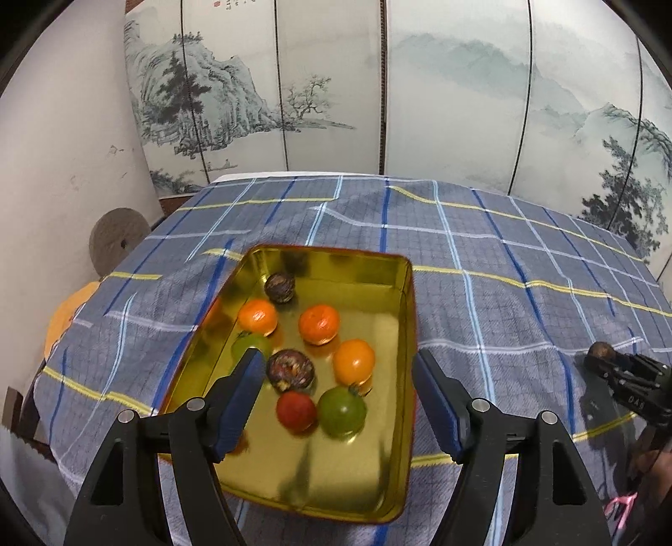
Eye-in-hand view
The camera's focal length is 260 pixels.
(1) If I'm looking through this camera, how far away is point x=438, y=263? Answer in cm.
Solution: 32.2
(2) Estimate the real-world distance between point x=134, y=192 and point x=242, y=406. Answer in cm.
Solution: 178.6
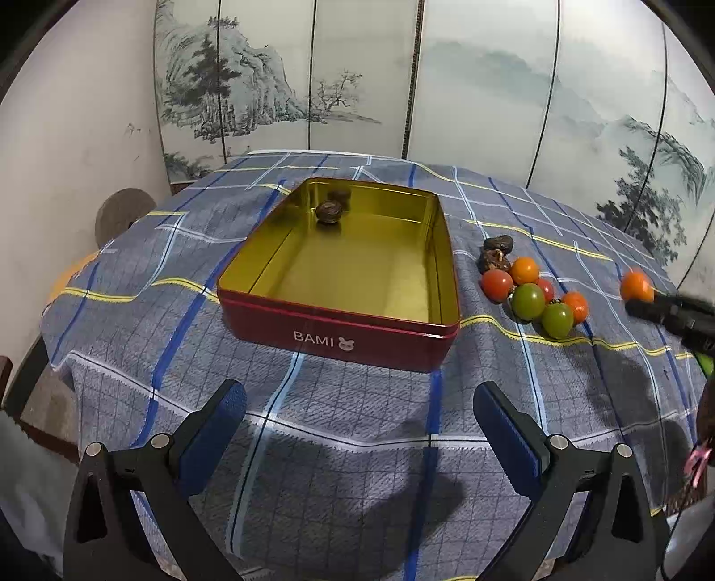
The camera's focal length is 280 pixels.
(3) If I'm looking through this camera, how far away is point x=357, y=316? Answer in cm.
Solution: 16.5
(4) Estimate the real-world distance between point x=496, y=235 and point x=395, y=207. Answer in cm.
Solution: 15.3
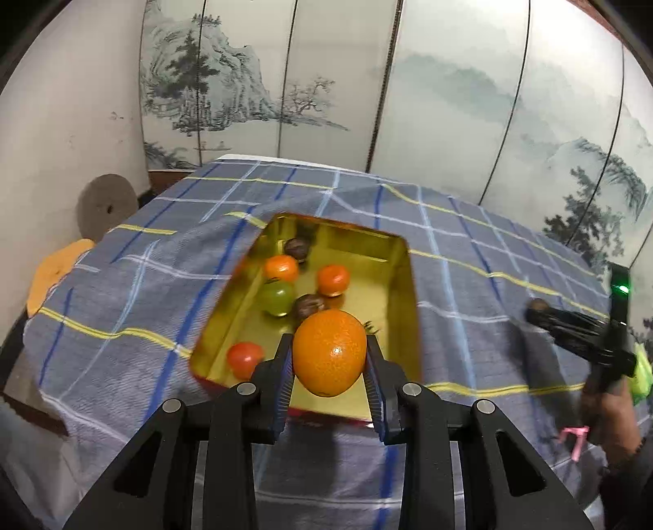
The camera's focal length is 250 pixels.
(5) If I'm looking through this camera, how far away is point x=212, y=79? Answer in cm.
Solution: 86.8
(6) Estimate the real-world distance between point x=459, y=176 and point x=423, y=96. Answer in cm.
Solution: 34.7
